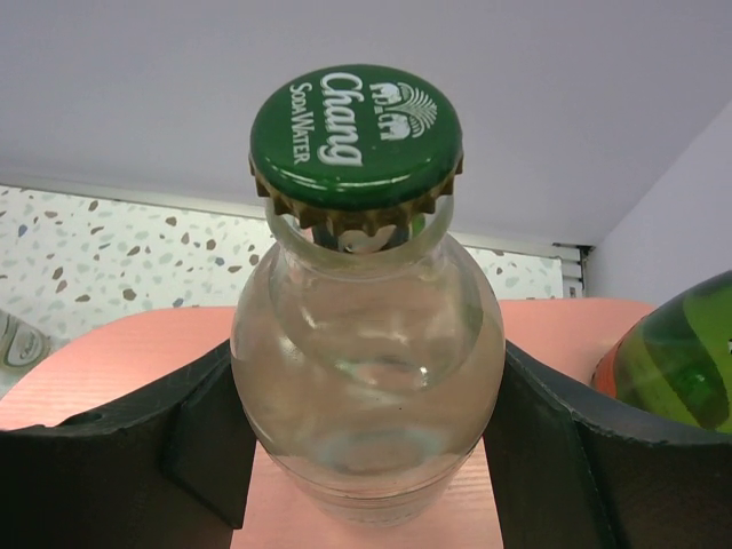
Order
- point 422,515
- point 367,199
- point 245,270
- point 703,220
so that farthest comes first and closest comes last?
point 245,270 > point 703,220 > point 422,515 > point 367,199

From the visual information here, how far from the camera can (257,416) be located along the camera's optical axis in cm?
9.5

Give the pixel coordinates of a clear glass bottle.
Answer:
(366, 332)

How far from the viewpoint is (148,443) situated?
0.070 m

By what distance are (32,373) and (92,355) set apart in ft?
0.091

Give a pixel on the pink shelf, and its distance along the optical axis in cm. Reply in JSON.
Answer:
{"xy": [103, 355], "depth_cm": 21.9}

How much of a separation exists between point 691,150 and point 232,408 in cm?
57.9

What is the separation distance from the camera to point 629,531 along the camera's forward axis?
61mm

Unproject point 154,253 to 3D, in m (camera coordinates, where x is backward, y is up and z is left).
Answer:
(-0.653, 0.041, 0.321)

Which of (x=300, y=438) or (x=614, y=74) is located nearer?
(x=300, y=438)

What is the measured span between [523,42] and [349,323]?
44.5 cm

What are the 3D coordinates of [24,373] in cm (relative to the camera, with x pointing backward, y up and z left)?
(-54.2, -11.2, 42.8)

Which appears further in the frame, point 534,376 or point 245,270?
point 245,270

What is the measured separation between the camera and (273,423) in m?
0.090

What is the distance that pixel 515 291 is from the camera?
65.1 centimetres

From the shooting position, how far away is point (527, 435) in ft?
0.306

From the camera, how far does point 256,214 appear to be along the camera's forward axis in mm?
693

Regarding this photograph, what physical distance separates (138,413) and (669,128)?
577 millimetres

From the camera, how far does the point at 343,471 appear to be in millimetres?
90
